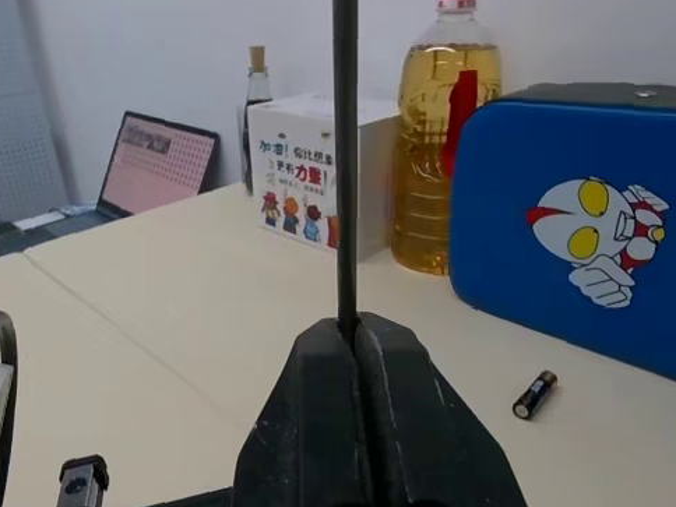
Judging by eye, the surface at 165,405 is 39.0 cm from the camera.
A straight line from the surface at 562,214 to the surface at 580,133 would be 6.0 cm long.
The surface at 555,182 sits 42.1 cm from the camera.
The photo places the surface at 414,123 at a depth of 54.0 cm.
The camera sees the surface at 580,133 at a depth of 39.9 cm.
